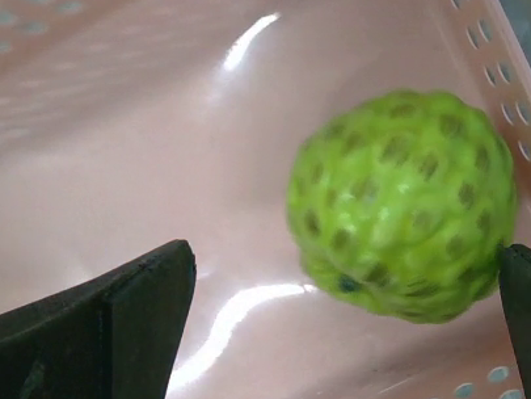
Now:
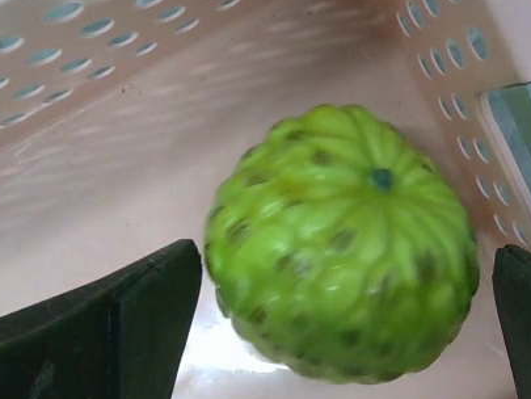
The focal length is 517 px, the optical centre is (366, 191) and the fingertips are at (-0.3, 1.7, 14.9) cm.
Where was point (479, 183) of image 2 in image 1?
[486, 72]
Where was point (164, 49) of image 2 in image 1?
out of view
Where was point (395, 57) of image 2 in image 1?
out of view
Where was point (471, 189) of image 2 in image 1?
[481, 84]
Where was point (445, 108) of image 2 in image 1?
out of view
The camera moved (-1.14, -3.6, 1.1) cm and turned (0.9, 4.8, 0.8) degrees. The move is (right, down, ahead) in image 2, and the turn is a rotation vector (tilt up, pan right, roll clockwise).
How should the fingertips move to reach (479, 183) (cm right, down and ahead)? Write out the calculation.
Match in image 1: (486, 72)
Lens distortion: small
With the camera's turn undone = (486, 72) rotated by (-0.9, -4.8, -0.8) degrees = (439, 81)
Parallax in y = 81 - 183 = -102 px
Pixels from centre = 81 - 191 = -110 px
Depth = (focal length × move down - pixels from centre × move ahead) / parallax = (517 × (-3.6) - (-110) × 1.1) / (-102) = (-1861.2 - (-121)) / (-102) = -1740.2 / (-102) = 17.1 cm
Right of the camera = (x - centre x) × depth / focal length = (479 - 366) × 17.1 / 517 = 3.7 cm
Down from the camera = (y - centre y) × depth / focal length = (183 - 191) × 17.1 / 517 = -0.3 cm
From the fingertips = (right, down, depth) - fingertips = (3.7, -0.3, 17.1) - (-0.3, 1.7, 14.9) = (4.0, -2.0, 2.2) cm
Would closing now pinch that exact spot? no
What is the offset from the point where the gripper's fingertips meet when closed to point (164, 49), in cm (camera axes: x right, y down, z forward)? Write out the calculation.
Match in image 1: out of view, so can't triangulate
Depth ≈ 16.1 cm
Right of the camera = (x - centre x) × depth / focal length = (164 - 366) × 16.1 / 517 = -6.3 cm
Down from the camera = (y - centre y) × depth / focal length = (49 - 191) × 16.1 / 517 = -4.4 cm
From the fingertips = (right, down, depth) - fingertips = (-6.3, -4.4, 16.1) - (-0.3, 1.7, 14.9) = (-6.0, -6.1, 1.2) cm
Would closing now pinch that exact spot? no
